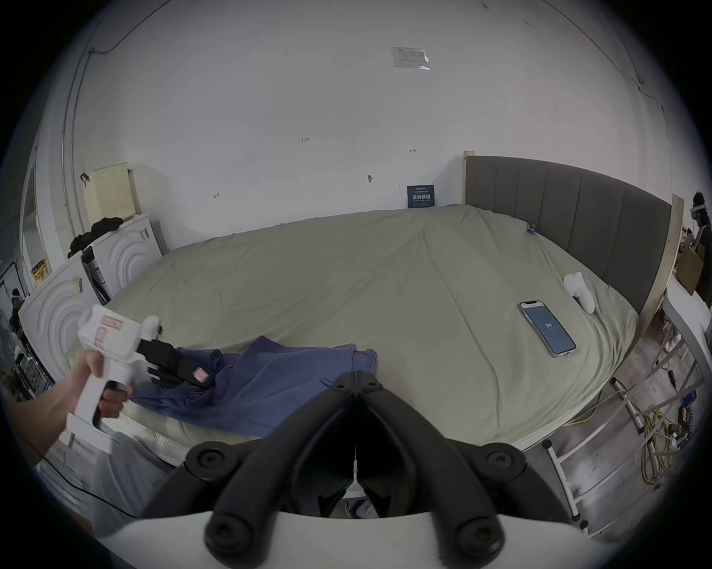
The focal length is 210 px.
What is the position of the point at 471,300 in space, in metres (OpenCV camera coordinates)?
(0.234, 0.033, 0.385)

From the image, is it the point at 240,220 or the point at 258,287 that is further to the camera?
the point at 240,220

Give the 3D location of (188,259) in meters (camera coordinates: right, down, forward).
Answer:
(-0.834, -0.126, 0.828)

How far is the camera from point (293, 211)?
1194mm

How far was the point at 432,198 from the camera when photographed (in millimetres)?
1195

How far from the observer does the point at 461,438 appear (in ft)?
0.598

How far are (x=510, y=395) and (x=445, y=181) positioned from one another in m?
1.274

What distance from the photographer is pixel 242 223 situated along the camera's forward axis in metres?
1.198

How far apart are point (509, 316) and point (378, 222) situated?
25.99 inches

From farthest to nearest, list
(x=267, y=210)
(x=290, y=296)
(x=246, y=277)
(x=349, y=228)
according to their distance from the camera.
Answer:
(x=267, y=210), (x=349, y=228), (x=246, y=277), (x=290, y=296)

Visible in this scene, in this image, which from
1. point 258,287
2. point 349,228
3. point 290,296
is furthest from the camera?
point 349,228

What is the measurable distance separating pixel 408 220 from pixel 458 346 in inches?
25.93

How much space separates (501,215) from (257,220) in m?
1.336

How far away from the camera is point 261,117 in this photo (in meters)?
0.879

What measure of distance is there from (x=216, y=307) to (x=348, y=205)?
0.967 meters

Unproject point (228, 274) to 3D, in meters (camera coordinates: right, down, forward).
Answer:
(-0.413, -0.033, 0.600)

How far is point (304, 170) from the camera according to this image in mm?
1075

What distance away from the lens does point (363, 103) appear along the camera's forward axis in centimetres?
88.9

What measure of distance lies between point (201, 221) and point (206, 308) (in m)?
1.105

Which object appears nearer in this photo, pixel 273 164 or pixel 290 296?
pixel 290 296

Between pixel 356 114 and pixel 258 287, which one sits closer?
pixel 258 287

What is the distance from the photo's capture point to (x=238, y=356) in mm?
297

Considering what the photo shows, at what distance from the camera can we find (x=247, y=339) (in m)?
0.349
